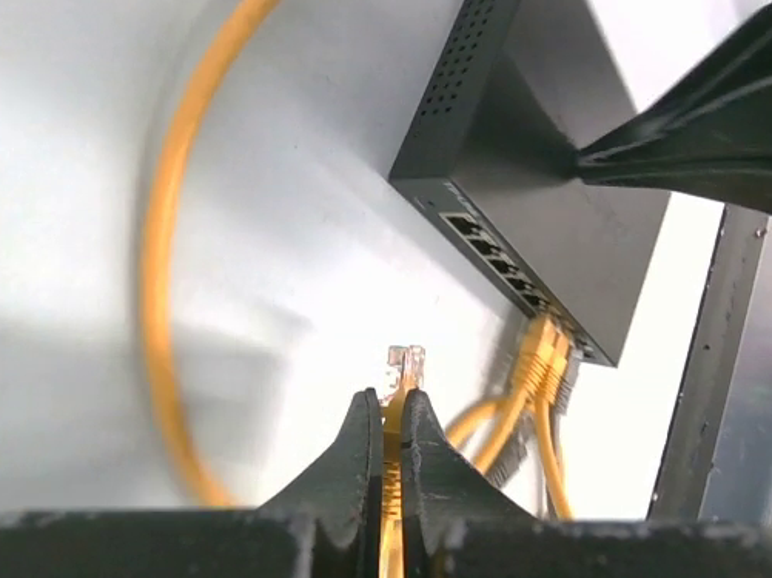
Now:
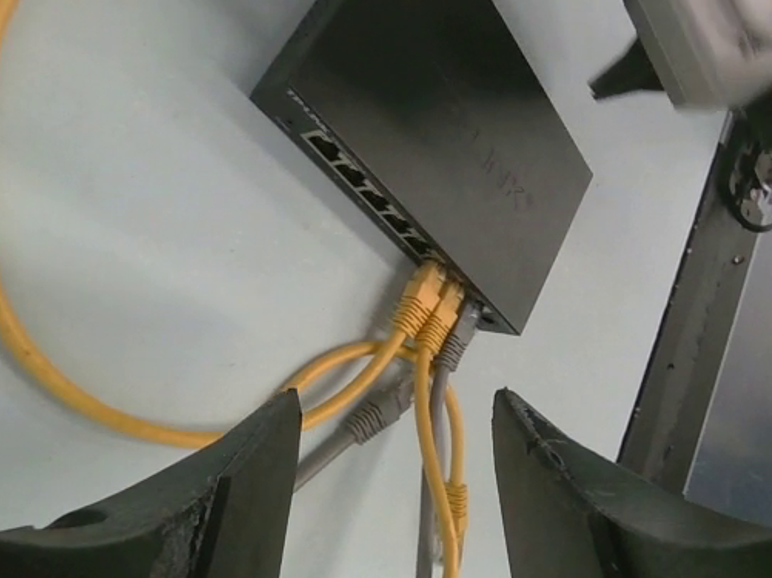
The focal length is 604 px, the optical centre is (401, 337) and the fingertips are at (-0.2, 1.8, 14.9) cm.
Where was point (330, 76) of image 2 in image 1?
[478, 157]
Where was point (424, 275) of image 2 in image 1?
[539, 328]
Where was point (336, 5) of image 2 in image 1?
[480, 84]
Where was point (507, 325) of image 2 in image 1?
[605, 358]
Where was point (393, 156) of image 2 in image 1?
[526, 223]
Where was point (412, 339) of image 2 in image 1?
[531, 394]
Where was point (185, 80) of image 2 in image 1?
[332, 175]
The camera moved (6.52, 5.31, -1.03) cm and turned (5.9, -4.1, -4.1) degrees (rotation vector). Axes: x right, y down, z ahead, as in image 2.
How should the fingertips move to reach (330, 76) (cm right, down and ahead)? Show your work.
Match in image 1: (478, 157)
Lens distortion: small
With the camera's turn undone = (478, 157) rotated by (-5.9, 4.1, 4.1) degrees = (530, 228)
Shift in x = 530 - 330 = 200 px
Pixels from centre = 530 - 401 = 129 px
Depth = (focal length * move right - pixels from centre * move ahead) / shift = (604 * 6.52 - 129 * (-1.03)) / 200 = (3938.08 - (-132.87)) / 200 = 4070.95 / 200 = 20.4 cm
Right of the camera = (x - centre x) * depth / focal length = (330 - 401) * 20.4 / 604 = -2.4 cm
Down from the camera = (y - centre y) * depth / focal length = (76 - 337) * 20.4 / 604 = -8.8 cm
From the fingertips = (right, down, depth) - fingertips = (-2.4, -8.8, 20.4) - (-0.2, 1.8, 14.9) = (-2.2, -10.6, 5.5) cm
Between the fingers? no
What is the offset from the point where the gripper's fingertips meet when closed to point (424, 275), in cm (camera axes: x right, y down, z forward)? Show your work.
Match in image 1: (539, 328)
Lens distortion: small
With the camera's turn undone = (539, 328) rotated by (-5.9, 4.1, 4.1) degrees = (584, 402)
Shift in x = 584 - 424 = 160 px
Pixels from centre = 584 - 401 = 183 px
Depth = (focal length * move right - pixels from centre * move ahead) / shift = (604 * 6.52 - 183 * (-1.03)) / 160 = (3938.08 - (-188.49)) / 160 = 4126.57 / 160 = 25.8 cm
Right of the camera = (x - centre x) * depth / focal length = (424 - 401) * 25.8 / 604 = 1.0 cm
Down from the camera = (y - centre y) * depth / focal length = (275 - 337) * 25.8 / 604 = -2.6 cm
From the fingertips = (right, down, depth) - fingertips = (1.0, -2.6, 25.8) - (-0.2, 1.8, 14.9) = (1.2, -4.4, 10.9) cm
Between the fingers? no
